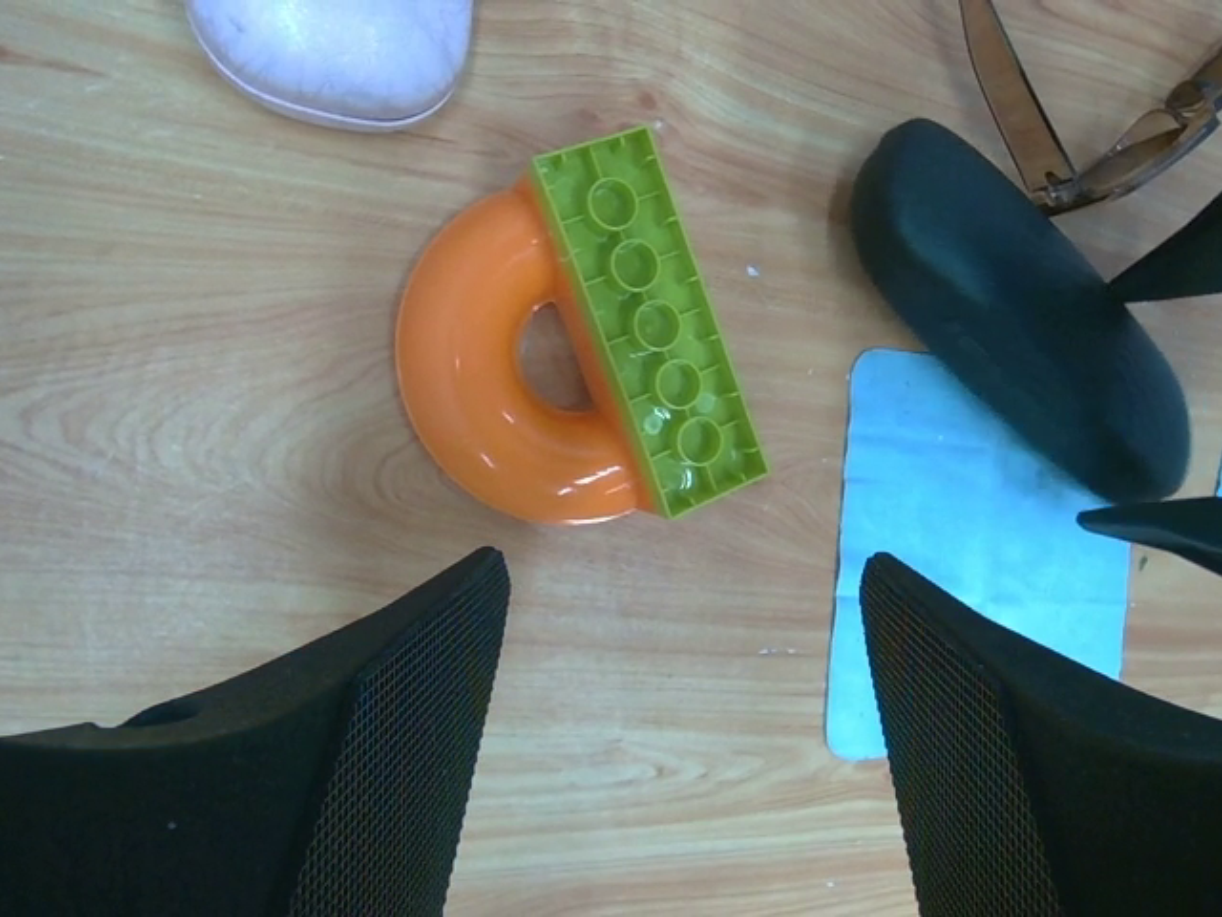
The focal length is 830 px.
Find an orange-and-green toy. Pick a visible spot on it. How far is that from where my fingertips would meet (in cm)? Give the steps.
Where the fingertips would meet: at (678, 569), depth ≈ 14.9 cm
Orange-and-green toy: at (575, 243), depth ≈ 20.6 cm
Ahead = object depth - fingertip depth = 20.6 - 14.9 = 5.7 cm
Right of the fingertips ≈ -2.6 cm
Down from the fingertips ≈ -7.4 cm
Straight-line distance = sqrt(ahead^2 + right^2 + down^2) = sqrt(5.7^2 + (-2.6)^2 + (-7.4)^2) = 9.7 cm
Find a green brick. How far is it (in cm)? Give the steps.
Pixel: (625, 256)
Opposite edges: (587, 143), (710, 499)
Size in the image = sqrt((710 - 587)^2 + (499 - 143)^2) = 377 px
Real size ≈ 9.5 cm
Distance = focal length * real size / size in the image = 830 * 9.5 / 377 = 20.9 cm
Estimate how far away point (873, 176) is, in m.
0.244
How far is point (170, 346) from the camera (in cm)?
19.8
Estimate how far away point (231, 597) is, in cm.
20.5
